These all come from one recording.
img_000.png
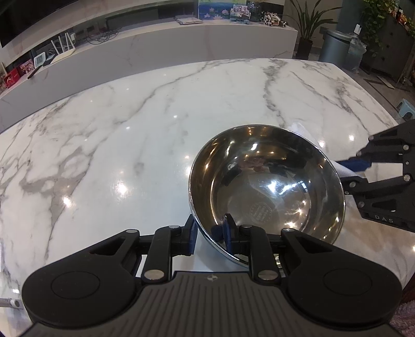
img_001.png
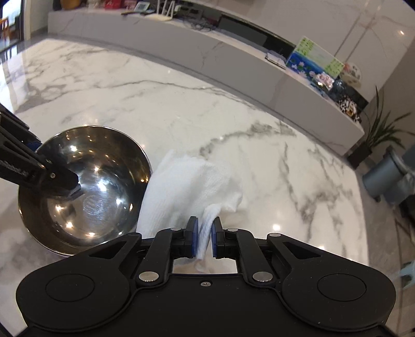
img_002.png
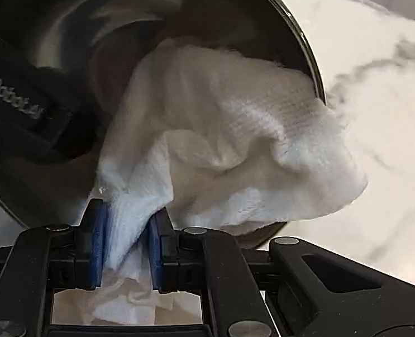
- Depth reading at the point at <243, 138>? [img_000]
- 179mm
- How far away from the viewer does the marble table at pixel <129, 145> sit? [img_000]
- 257mm
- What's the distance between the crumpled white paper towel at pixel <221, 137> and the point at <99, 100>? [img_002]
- 45mm
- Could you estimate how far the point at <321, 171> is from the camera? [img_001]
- 382mm
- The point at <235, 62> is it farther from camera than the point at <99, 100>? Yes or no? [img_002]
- No
